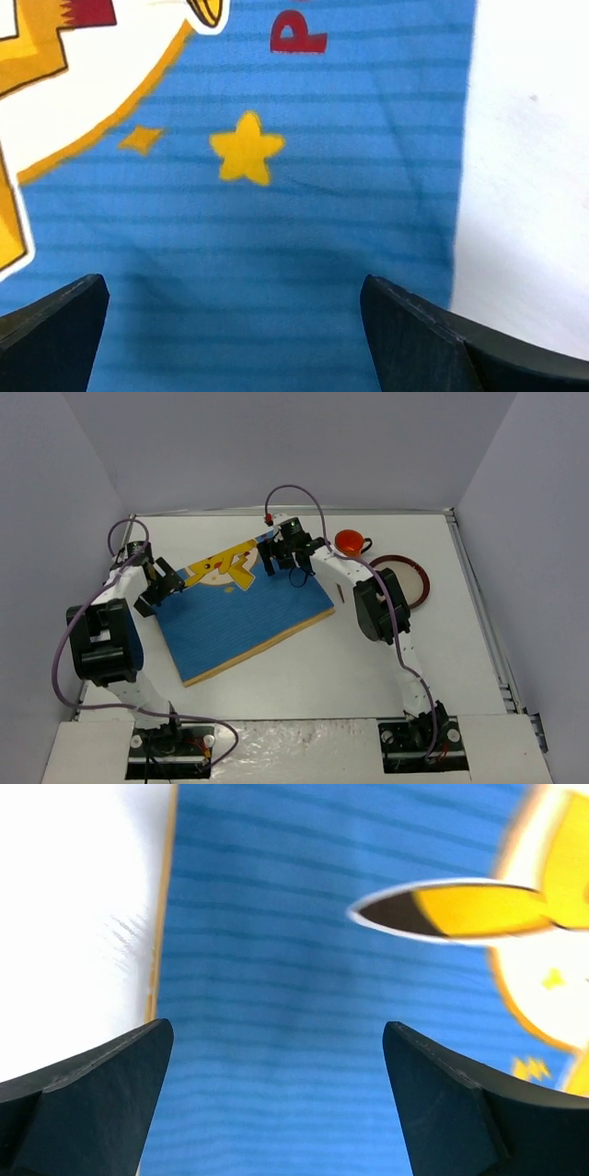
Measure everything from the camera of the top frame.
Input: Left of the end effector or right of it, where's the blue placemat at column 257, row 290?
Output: Right.
